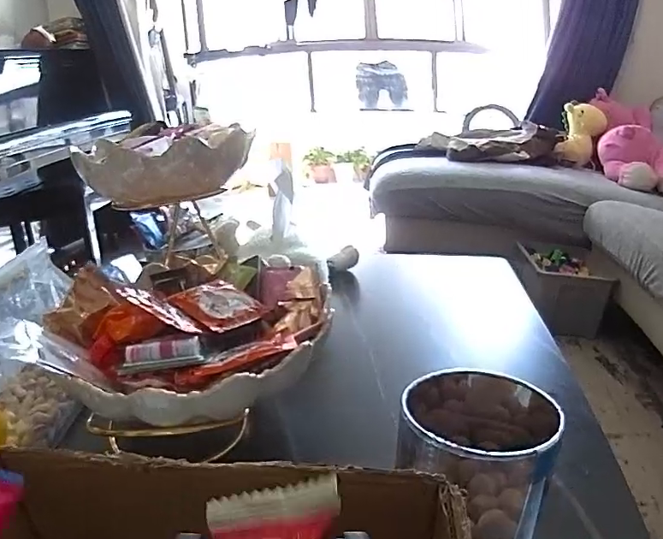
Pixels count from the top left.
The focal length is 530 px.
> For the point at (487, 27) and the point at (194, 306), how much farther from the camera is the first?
289.8 centimeters
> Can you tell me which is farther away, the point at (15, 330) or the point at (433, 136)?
the point at (433, 136)
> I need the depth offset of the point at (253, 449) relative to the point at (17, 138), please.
-100.1 centimeters
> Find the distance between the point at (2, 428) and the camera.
39.7 centimeters
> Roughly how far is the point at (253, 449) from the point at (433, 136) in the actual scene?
193.5 centimeters
